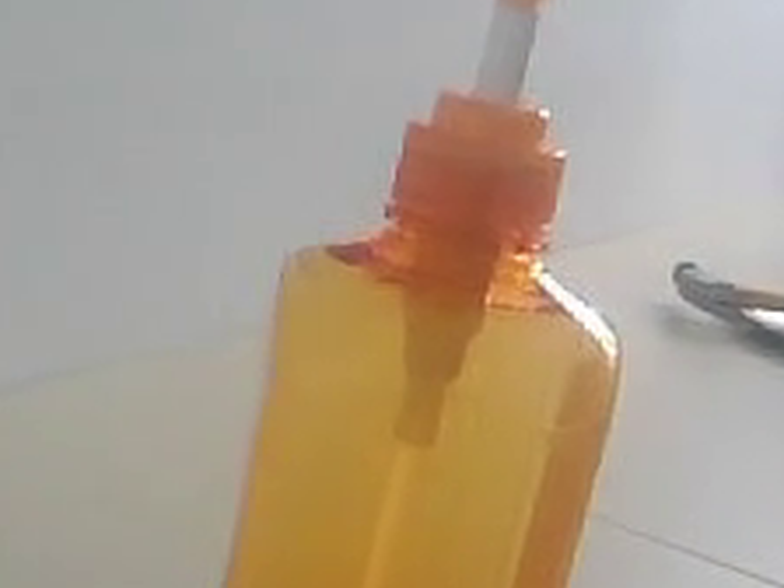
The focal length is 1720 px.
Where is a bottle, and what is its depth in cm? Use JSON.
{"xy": [439, 393], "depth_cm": 34.0}
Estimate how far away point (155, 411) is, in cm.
85.9
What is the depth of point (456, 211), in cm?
34.1
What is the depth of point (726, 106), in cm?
156.9
